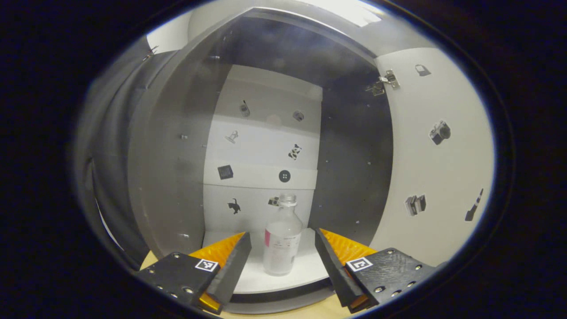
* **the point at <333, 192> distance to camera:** 38.8 centimeters
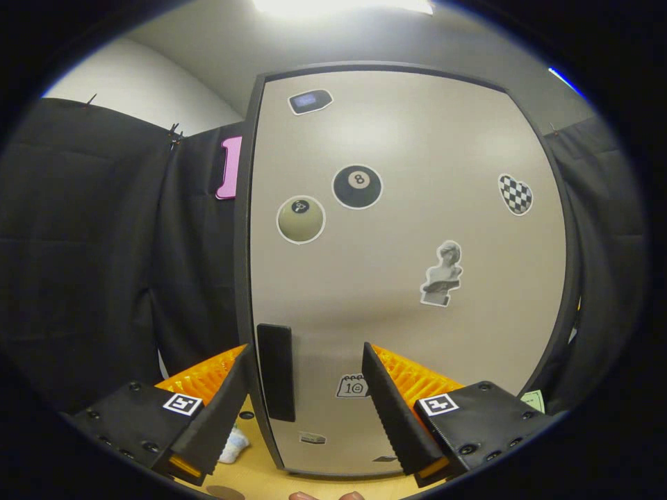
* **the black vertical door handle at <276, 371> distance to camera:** 17.6 centimeters
